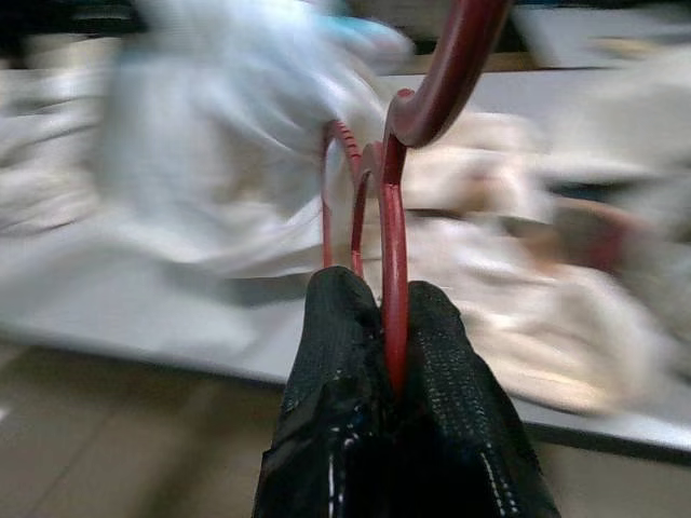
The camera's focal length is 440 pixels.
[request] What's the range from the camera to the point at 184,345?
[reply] 0.285 m
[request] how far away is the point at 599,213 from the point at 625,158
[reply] 0.081 m
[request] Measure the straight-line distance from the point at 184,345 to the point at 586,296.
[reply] 0.247 m
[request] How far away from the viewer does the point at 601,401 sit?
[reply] 0.218 m
